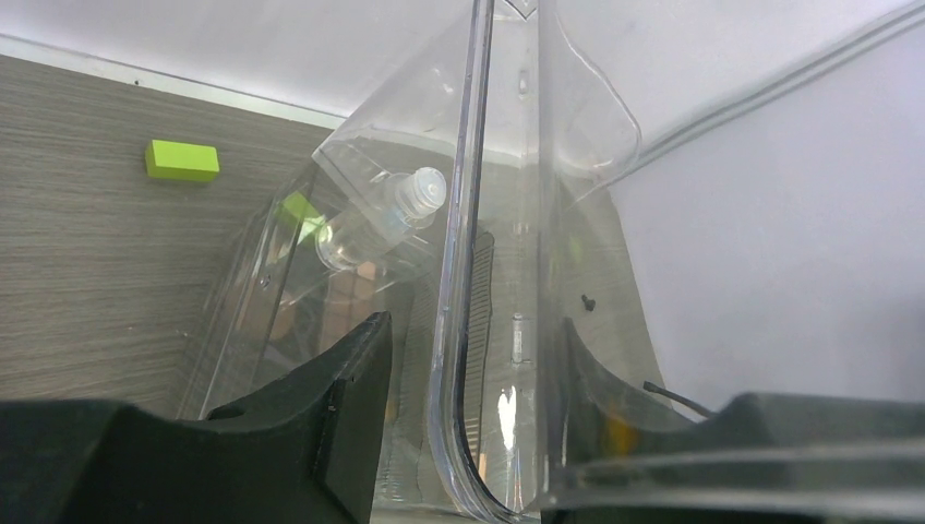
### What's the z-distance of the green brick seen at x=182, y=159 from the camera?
0.396 metres

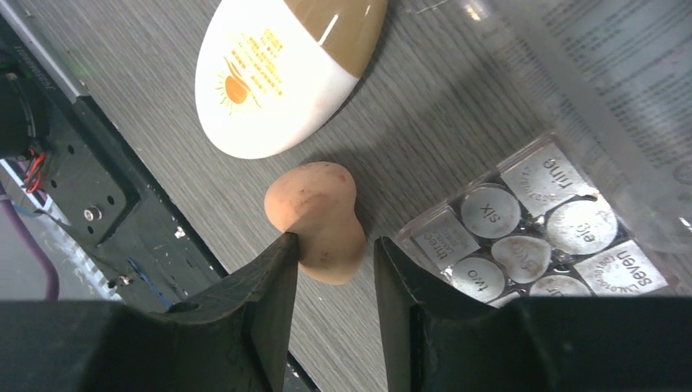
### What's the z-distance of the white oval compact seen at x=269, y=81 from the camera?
0.133 metres

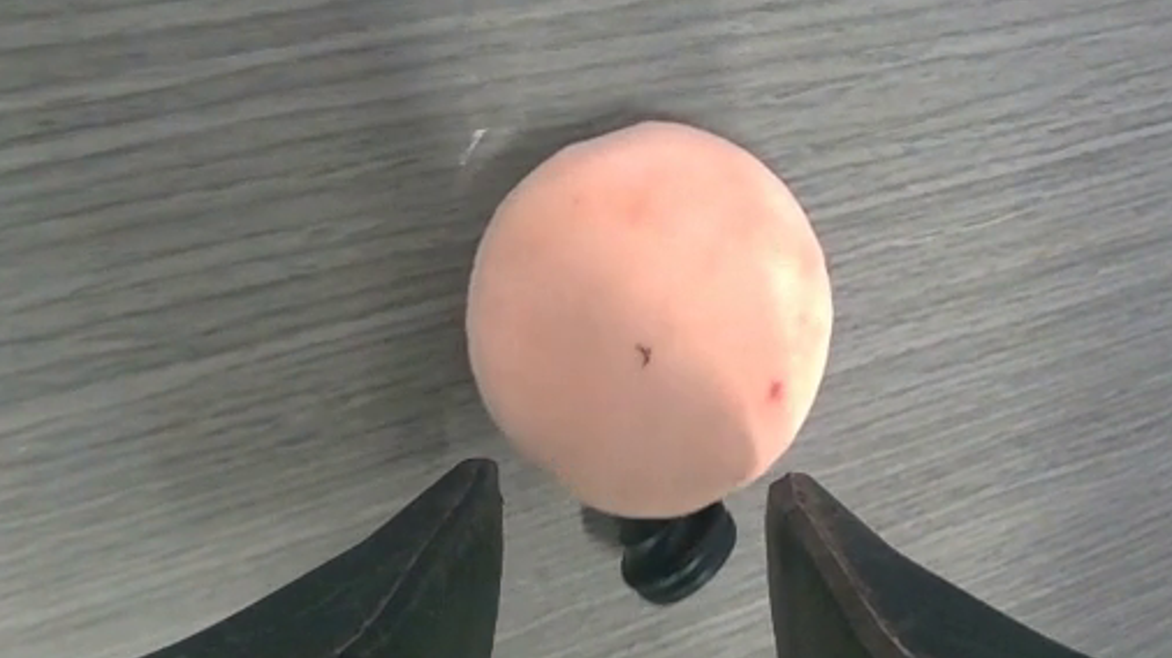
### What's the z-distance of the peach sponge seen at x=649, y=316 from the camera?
0.150 metres

